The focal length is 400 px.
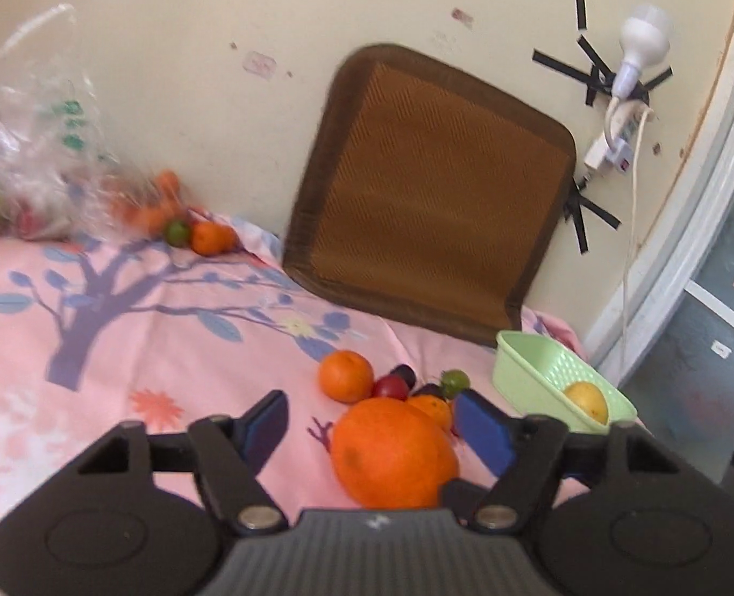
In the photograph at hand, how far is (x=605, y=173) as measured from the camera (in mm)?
539

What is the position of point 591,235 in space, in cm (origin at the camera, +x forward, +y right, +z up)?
(63.7, 40.5, 11.4)

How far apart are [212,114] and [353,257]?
0.858 feet

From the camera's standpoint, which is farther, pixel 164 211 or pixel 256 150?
pixel 256 150

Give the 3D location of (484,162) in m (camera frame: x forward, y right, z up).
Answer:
(0.507, 0.158, 0.186)

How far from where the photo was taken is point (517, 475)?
0.222 feet

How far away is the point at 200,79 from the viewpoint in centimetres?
39.1

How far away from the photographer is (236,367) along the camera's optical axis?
272 mm

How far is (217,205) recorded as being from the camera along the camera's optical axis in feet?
1.557

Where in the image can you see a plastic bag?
[8, 150]

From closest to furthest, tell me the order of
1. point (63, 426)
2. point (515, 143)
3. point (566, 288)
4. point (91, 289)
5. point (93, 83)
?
1. point (63, 426)
2. point (91, 289)
3. point (93, 83)
4. point (515, 143)
5. point (566, 288)

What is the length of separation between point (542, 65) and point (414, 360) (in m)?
0.455

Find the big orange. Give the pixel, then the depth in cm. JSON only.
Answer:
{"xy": [393, 454], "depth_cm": 18.7}

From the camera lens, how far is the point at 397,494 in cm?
18.1

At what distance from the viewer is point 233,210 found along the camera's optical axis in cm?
48.3

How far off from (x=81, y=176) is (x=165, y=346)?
204 mm

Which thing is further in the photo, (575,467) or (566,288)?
(566,288)

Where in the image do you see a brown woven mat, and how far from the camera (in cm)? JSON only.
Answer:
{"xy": [433, 188], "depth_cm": 51.2}

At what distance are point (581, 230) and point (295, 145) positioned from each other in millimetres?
494

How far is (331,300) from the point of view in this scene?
46.2 centimetres

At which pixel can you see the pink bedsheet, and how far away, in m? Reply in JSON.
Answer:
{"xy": [100, 365], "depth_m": 0.205}
